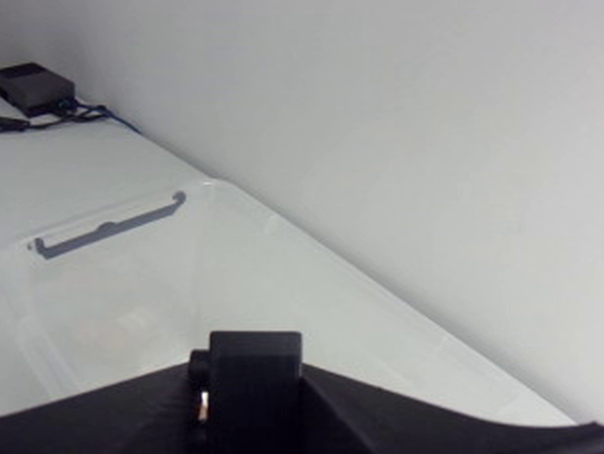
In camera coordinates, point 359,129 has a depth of 54 cm.
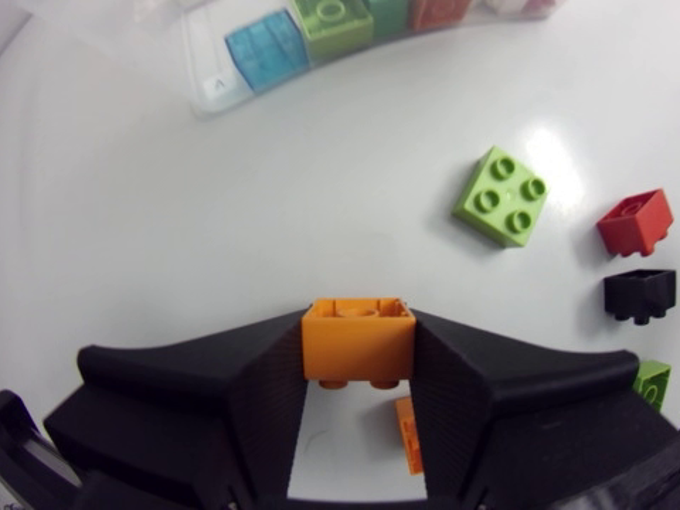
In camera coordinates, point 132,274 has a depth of 15 cm.
